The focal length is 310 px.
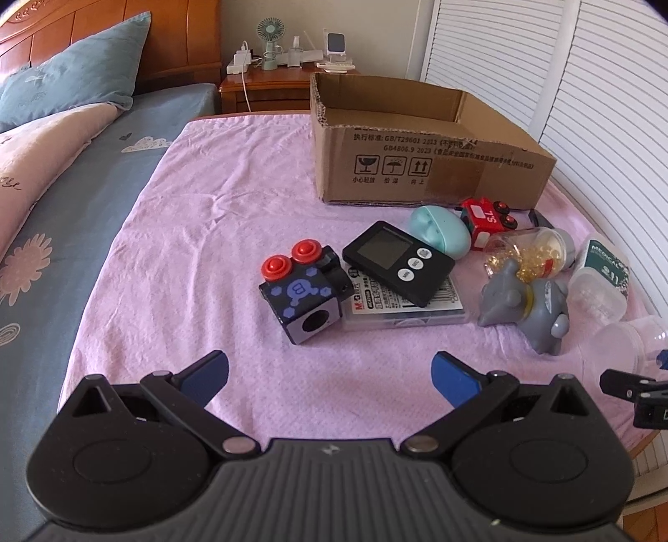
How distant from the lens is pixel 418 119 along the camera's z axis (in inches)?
16.82

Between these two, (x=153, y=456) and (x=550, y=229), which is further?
(x=550, y=229)

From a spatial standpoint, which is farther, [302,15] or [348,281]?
[302,15]

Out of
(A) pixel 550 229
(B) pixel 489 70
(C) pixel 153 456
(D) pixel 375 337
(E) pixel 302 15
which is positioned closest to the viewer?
(C) pixel 153 456

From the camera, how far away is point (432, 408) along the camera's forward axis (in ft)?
0.53

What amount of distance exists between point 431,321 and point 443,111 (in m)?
0.40

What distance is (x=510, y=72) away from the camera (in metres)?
0.62

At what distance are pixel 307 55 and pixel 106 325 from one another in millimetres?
1168

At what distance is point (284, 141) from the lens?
1.179 feet

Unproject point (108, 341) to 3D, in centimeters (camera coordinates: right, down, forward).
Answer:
(-15.0, 4.2, 16.9)

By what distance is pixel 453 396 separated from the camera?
11.4 cm

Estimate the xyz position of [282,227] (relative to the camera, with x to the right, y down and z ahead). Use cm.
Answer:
(-3.9, -4.3, 25.0)

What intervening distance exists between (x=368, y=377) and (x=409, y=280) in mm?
67

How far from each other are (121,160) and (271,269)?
1.801 ft

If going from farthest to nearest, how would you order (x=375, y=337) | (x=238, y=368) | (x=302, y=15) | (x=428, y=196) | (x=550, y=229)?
(x=302, y=15) > (x=428, y=196) > (x=550, y=229) > (x=375, y=337) > (x=238, y=368)

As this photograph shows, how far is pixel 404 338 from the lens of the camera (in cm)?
19.1

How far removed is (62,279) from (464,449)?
0.45m

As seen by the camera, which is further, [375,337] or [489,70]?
[489,70]

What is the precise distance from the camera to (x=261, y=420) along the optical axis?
151mm

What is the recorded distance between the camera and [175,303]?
7.71 inches

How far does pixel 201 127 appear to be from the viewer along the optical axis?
392 millimetres

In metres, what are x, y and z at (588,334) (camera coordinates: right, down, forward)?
(0.220, 0.047, 0.196)

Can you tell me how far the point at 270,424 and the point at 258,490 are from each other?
113mm
